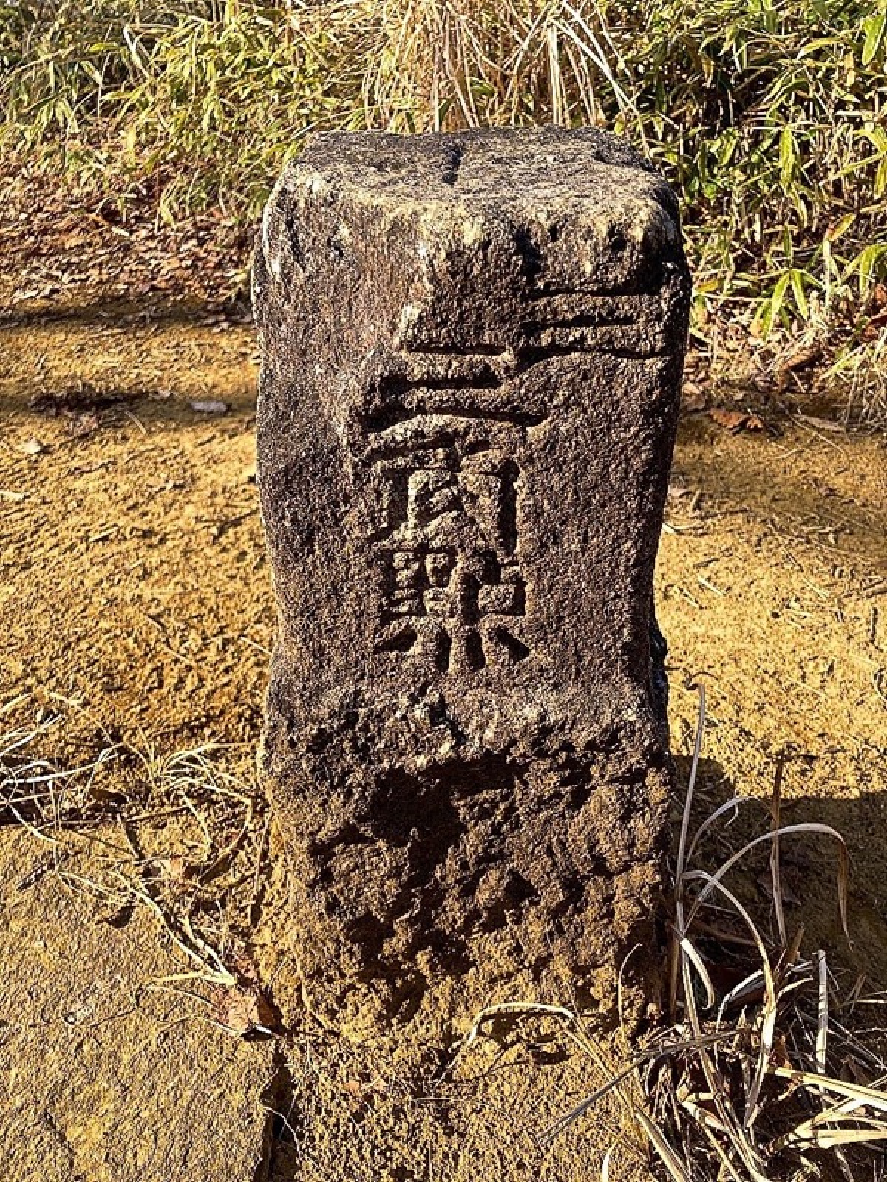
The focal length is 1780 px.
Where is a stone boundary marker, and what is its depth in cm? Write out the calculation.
Location: (469, 565)
Edge pixels: (469, 136), (469, 1015)
Size in pixels = 1015 - 136 = 879 px
Real size ≈ 34.0 cm
Depth = focal length * real size / size in pixels = 1780 * 34.0 / 879 = 68.9 cm
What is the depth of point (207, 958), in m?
0.84
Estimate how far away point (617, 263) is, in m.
0.63
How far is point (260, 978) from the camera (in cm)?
82.6
